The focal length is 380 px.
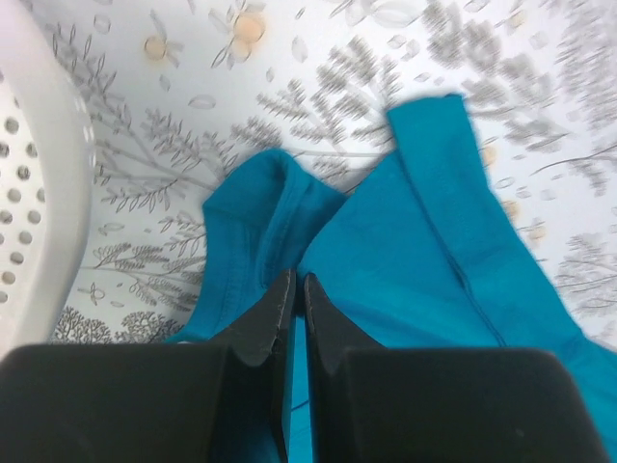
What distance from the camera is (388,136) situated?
0.637 ft

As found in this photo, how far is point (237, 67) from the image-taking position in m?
0.172

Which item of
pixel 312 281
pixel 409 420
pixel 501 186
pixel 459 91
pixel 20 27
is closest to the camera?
pixel 409 420

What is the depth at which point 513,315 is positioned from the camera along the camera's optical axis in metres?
0.228

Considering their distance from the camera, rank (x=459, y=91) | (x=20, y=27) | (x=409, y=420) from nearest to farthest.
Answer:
(x=409, y=420) → (x=20, y=27) → (x=459, y=91)

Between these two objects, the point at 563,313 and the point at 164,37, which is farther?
the point at 563,313

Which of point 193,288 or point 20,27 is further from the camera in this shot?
point 193,288

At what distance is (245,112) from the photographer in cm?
18.0

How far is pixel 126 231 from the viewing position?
0.190 metres

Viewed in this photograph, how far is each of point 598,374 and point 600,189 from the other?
127 mm

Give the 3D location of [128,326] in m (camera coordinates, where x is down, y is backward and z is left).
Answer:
(0.051, -0.209, 0.096)

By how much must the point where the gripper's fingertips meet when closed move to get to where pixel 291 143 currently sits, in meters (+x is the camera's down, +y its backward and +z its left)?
(-0.063, -0.038, 0.003)

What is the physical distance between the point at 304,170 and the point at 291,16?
69mm

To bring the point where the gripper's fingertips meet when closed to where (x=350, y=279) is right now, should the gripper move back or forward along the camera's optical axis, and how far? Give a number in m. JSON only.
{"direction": "forward", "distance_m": 0.050}

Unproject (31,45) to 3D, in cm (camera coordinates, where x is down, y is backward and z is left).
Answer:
(-7.9, -15.6, 11.2)

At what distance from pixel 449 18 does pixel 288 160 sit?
0.336ft

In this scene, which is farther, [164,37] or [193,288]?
[193,288]

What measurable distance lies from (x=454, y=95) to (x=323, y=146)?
7.1 cm

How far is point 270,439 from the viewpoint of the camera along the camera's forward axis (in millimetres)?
65

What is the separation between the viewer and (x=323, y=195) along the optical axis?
0.192 metres

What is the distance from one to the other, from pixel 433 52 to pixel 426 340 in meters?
0.154

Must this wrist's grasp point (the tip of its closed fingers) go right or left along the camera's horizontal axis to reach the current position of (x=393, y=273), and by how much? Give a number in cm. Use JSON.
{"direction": "right", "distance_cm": 5.2}

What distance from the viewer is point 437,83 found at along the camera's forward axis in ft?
0.618

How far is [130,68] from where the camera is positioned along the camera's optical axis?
0.166 m

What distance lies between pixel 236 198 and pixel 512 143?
152 millimetres

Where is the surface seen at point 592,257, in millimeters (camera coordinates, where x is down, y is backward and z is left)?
(14, -241, -188)

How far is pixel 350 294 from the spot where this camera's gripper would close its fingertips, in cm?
5.9
